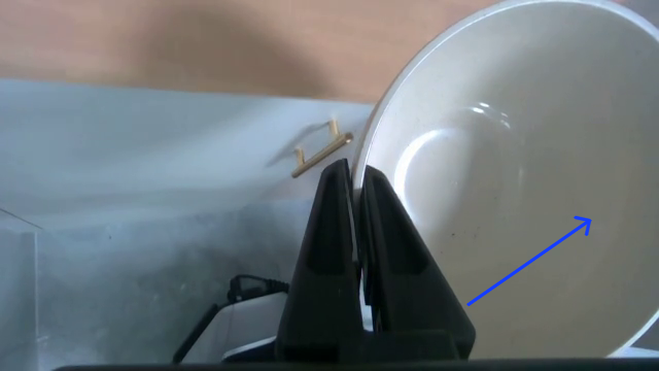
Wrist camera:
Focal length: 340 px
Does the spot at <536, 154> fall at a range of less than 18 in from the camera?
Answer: Yes.
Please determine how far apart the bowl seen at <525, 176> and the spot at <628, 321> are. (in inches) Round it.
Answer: 3
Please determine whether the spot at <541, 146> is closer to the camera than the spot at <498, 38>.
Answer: No.
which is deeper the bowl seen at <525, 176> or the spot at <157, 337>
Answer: spot at <157, 337>
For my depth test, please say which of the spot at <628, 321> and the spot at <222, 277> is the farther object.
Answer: spot at <222, 277>
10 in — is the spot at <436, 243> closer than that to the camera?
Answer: Yes.
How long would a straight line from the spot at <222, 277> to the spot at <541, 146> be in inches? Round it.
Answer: 34
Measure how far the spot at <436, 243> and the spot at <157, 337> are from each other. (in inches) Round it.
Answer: 33
